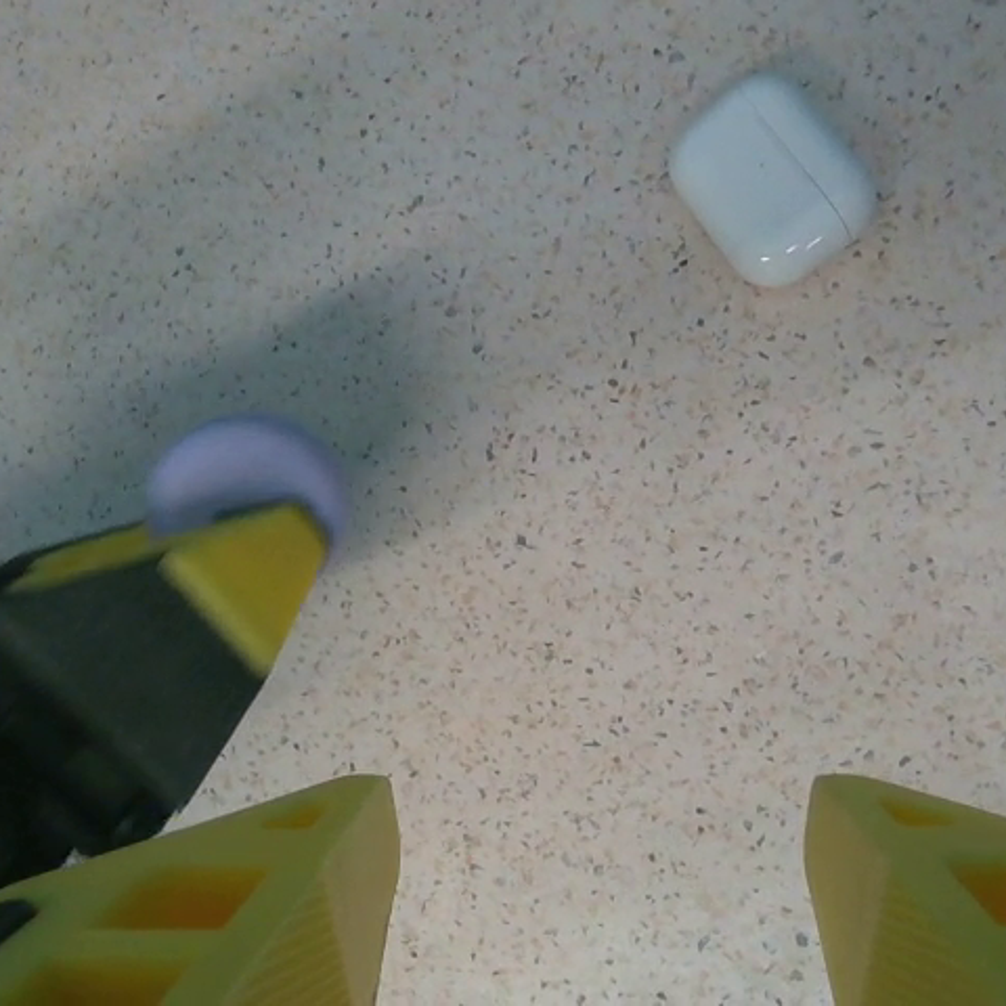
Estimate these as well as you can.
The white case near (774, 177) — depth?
22.9 cm
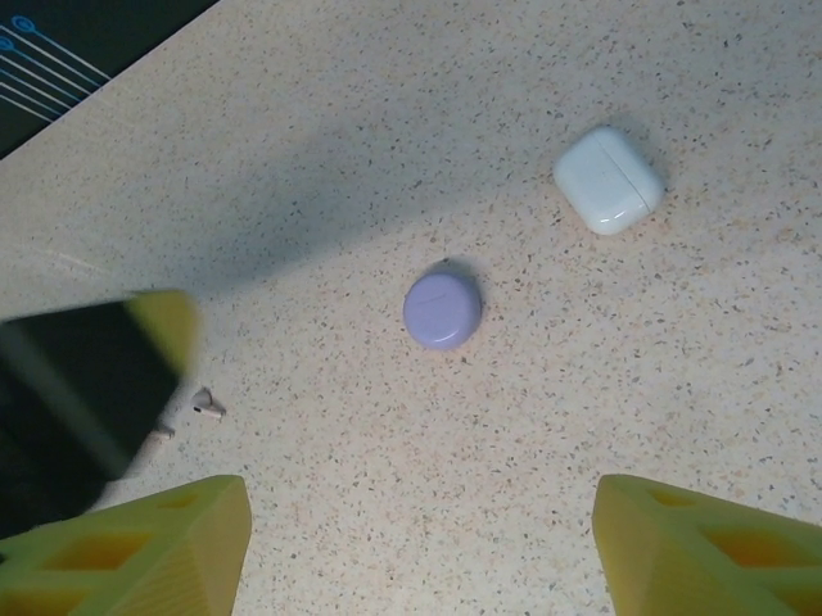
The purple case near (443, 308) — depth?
30.5 cm
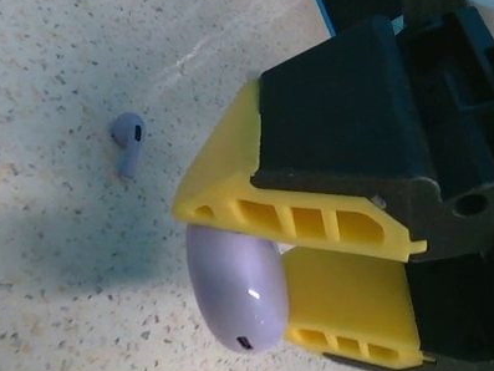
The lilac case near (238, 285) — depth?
12.4 cm
